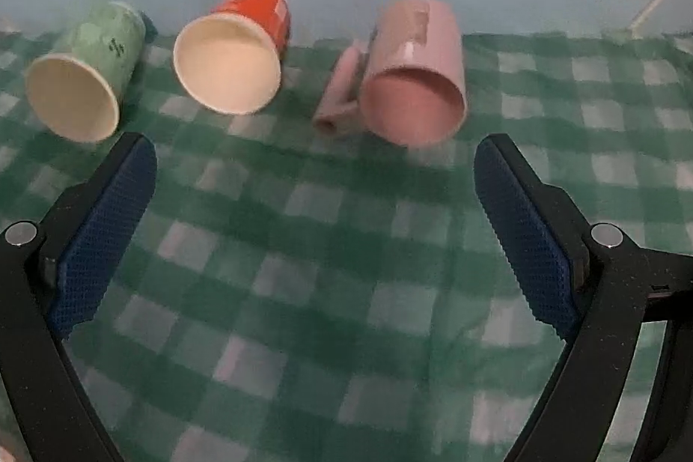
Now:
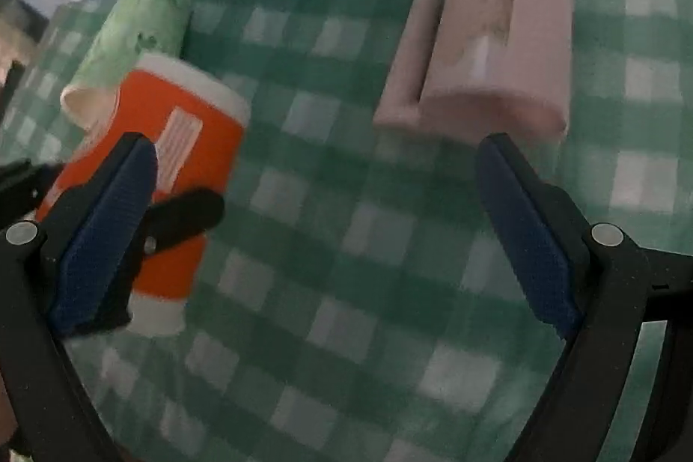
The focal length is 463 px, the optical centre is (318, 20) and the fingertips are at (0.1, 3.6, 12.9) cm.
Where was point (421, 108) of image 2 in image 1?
[359, 100]
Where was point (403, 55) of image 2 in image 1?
[337, 78]
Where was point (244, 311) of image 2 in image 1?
[185, 272]
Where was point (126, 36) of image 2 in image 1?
[102, 34]
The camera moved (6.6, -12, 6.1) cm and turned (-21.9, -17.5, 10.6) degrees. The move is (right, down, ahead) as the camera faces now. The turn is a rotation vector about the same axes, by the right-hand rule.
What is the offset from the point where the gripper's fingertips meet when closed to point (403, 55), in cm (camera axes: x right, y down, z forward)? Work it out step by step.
In image 1: (337, 78)
Lens distortion: small
Without the rotation = (337, 78) rotated by (21.9, 17.5, -10.6) degrees = (483, -124)
Disparity in y = -124 - 55 = -179 px
Pixels from centre = -124 - 20 = -144 px
Depth = (focal length * move down - pixels from centre * move ahead) / disparity = (463 * (-12) - (-144) * 6.1) / (-179) = (-5556 - (-878.4)) / (-179) = -4677.6 / (-179) = 26.1 cm
Right of the camera = (x - centre x) * depth / focal length = (403 - 318) * 26.1 / 463 = 4.8 cm
Down from the camera = (y - centre y) * depth / focal length = (55 - 20) * 26.1 / 463 = 2.0 cm
Offset = (right, down, depth) - fingertips = (4.8, 2.0, 26.1) - (0.1, 3.6, 12.9) = (4.7, -1.6, 13.2) cm
Between the fingers? no
